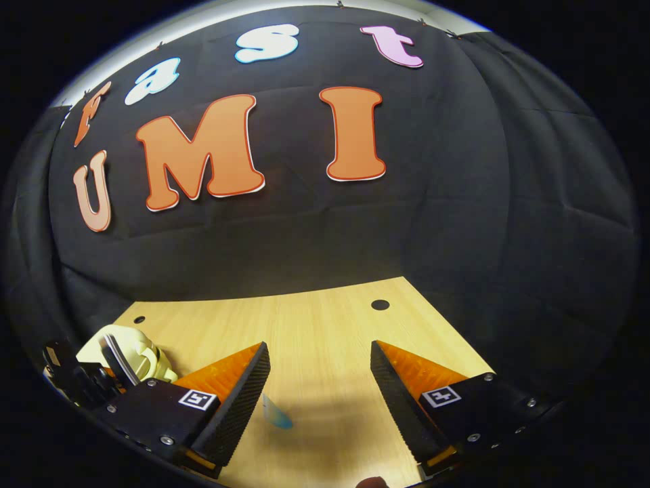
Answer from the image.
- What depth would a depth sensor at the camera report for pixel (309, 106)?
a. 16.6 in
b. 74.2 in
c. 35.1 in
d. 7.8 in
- a
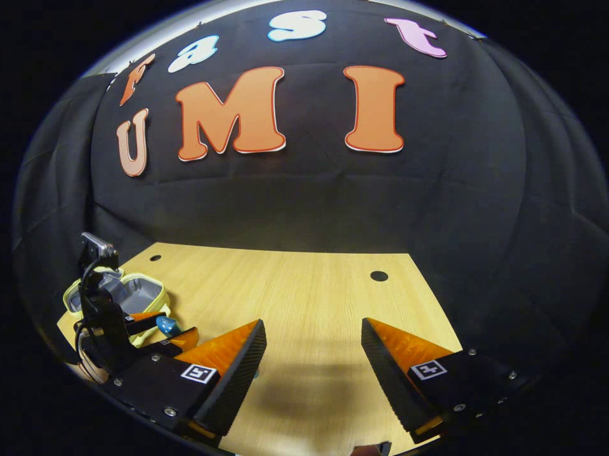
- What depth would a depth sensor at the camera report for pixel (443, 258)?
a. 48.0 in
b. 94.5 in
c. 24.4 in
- c
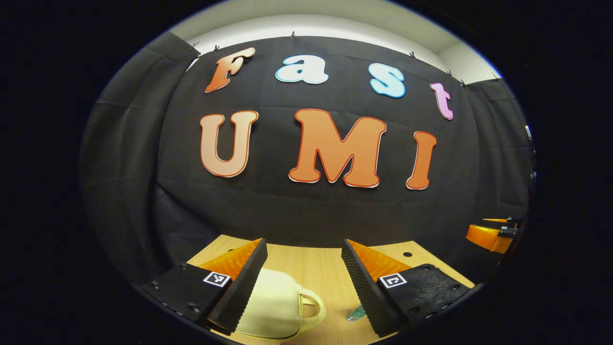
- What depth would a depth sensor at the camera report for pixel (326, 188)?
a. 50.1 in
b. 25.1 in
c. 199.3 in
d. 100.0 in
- b
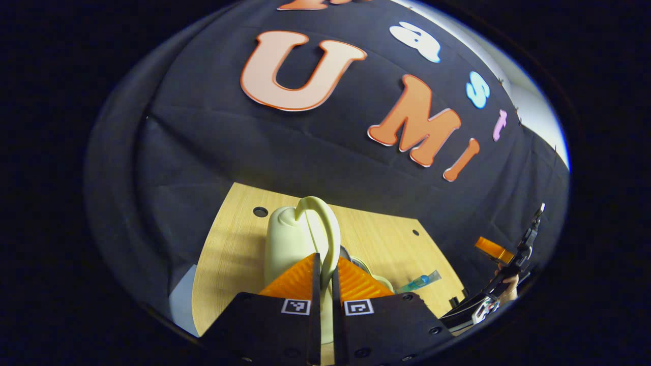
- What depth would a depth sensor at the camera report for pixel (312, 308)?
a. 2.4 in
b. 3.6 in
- a
